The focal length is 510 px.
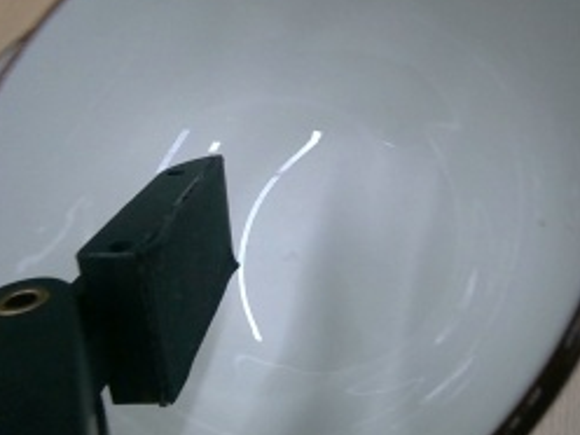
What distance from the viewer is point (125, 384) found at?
0.081 m

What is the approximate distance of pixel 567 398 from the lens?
15.8 cm

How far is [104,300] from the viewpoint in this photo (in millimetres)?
78

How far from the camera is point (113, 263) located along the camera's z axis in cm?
7.5

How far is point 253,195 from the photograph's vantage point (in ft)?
0.580

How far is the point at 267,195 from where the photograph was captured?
17.6 cm
